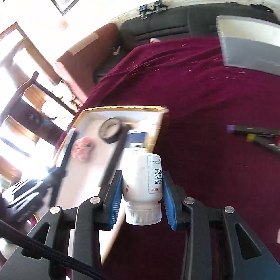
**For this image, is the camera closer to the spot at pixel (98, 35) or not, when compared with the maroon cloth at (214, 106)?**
No.

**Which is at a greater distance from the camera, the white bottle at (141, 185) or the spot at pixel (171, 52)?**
The spot at pixel (171, 52).

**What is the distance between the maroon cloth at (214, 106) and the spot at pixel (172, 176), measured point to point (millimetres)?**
161 mm.

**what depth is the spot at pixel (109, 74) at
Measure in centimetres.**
48.6 cm.

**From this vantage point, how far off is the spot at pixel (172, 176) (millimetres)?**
204 mm.

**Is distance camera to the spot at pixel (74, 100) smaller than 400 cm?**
Yes.

